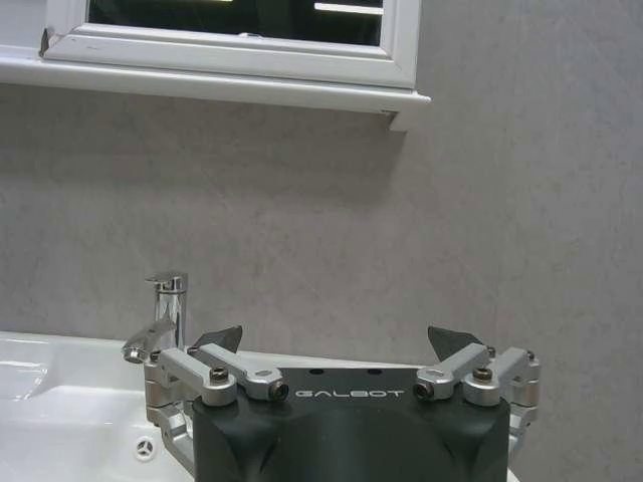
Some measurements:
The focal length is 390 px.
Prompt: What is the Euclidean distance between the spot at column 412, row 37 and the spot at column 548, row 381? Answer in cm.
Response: 54.9 cm.

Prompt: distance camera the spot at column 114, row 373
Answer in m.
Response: 0.581 m.

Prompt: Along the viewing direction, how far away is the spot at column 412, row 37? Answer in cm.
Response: 49.4 cm.

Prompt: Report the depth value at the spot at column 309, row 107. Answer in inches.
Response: 23.8 in.

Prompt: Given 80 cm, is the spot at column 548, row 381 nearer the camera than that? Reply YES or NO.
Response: YES.

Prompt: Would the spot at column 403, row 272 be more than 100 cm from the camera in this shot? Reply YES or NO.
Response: NO.

